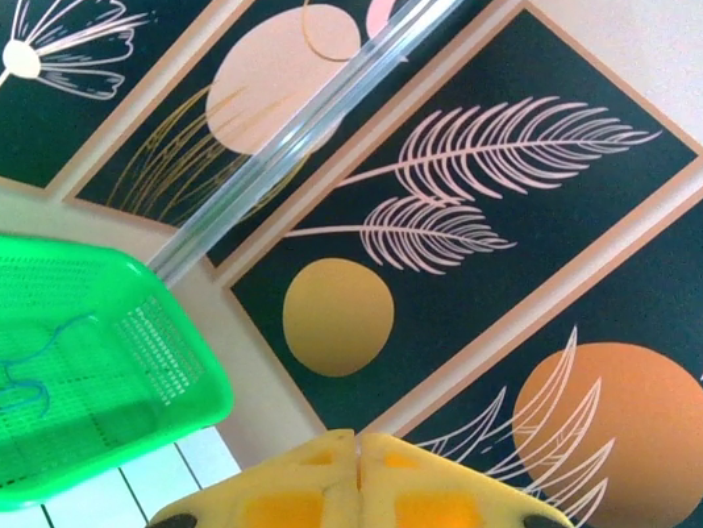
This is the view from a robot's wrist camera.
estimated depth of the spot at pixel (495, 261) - 0.711 m
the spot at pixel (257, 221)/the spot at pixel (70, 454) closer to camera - the spot at pixel (70, 454)
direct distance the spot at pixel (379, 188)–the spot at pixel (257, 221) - 0.211 m
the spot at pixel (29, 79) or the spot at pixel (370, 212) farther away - the spot at pixel (370, 212)
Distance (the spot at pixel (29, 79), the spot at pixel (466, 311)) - 0.574 m
